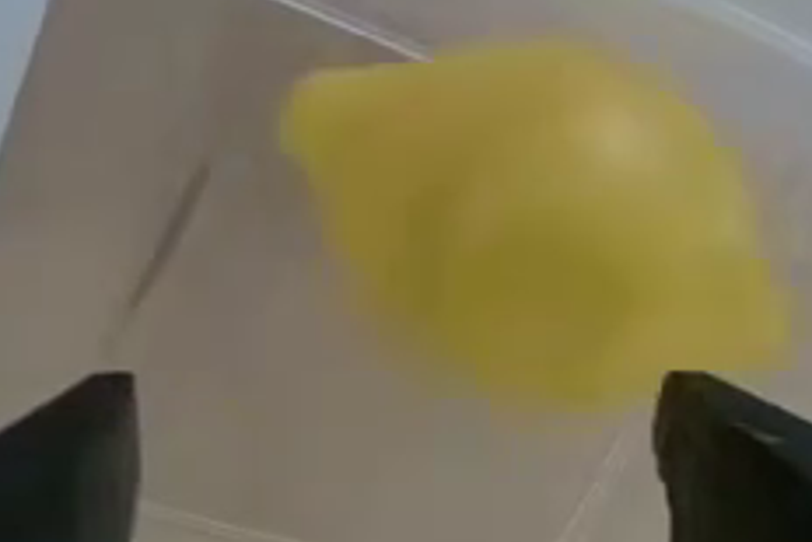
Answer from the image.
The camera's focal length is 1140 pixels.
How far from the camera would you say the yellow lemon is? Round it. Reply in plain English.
In camera coordinates, the yellow lemon has a depth of 6 inches.
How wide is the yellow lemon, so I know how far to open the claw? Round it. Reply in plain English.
The span of the yellow lemon from edge to edge is 2 inches.
